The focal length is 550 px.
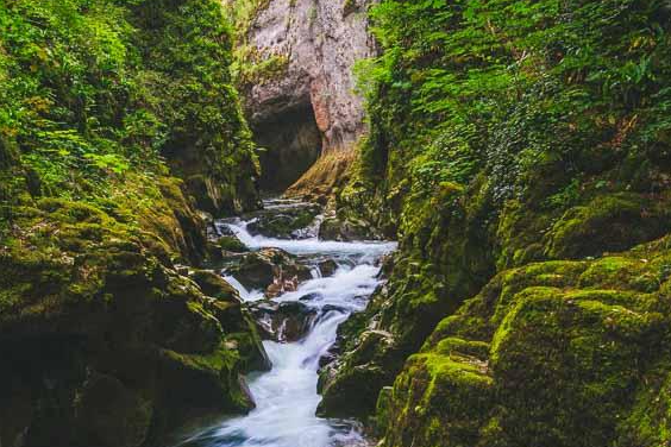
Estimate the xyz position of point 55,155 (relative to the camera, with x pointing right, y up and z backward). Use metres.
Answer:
(-4.45, 1.09, -8.02)

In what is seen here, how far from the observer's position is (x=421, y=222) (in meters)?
8.84

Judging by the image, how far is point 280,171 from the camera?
29782mm

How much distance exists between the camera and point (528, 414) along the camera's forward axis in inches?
156

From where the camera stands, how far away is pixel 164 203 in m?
11.4

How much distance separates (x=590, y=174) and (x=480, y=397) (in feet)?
10.5

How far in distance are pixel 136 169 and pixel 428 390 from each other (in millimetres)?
9175

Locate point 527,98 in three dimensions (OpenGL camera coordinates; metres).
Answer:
(2.35, 1.60, -8.06)

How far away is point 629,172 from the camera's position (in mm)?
6055

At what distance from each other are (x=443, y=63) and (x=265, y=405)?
8571 mm

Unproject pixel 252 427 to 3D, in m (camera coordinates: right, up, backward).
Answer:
(-1.27, -3.04, -7.91)

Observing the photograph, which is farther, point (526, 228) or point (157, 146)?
point (157, 146)

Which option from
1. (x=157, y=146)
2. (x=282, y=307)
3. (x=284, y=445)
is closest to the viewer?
(x=284, y=445)

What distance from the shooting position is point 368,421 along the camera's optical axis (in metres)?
7.47

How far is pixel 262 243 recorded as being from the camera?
17.1 meters

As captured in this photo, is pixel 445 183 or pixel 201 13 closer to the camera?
pixel 445 183

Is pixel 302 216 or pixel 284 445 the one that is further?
pixel 302 216

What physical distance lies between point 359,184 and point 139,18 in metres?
8.98

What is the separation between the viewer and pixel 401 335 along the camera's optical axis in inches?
303

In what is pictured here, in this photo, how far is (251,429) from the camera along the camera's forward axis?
25.7ft

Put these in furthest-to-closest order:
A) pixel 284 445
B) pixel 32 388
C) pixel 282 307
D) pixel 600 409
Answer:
pixel 282 307, pixel 284 445, pixel 32 388, pixel 600 409

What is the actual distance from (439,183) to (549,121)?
6.83 feet

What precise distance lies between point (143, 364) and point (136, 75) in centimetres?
1063
